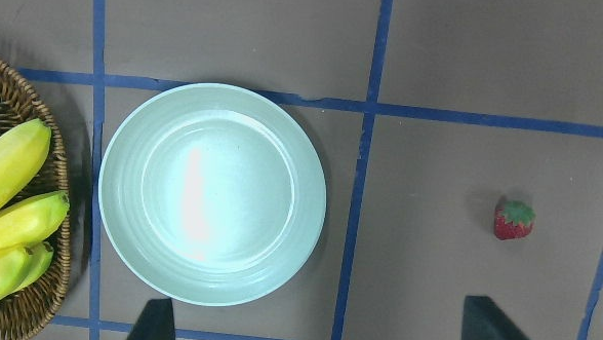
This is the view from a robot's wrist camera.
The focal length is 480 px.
| the plate at (211, 180) offset left or right of the jaws | 8.1 cm to the left. |
| sensor-to-strawberry at (515, 218) distance | 41.1 cm. |
| sideways alignment to the strawberry at (515, 218) | 18.2 cm to the right. |
